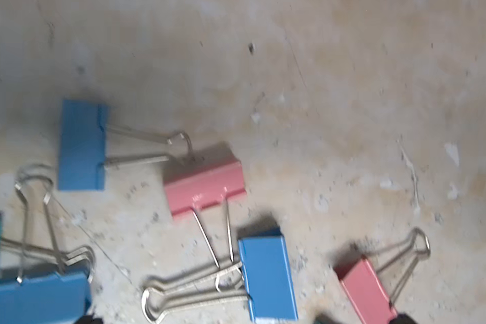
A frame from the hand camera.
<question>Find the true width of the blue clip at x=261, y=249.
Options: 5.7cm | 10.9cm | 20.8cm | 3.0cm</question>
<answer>3.0cm</answer>
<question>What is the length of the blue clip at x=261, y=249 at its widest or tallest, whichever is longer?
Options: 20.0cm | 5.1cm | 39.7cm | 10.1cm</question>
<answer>5.1cm</answer>
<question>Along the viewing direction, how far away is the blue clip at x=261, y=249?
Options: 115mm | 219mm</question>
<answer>219mm</answer>
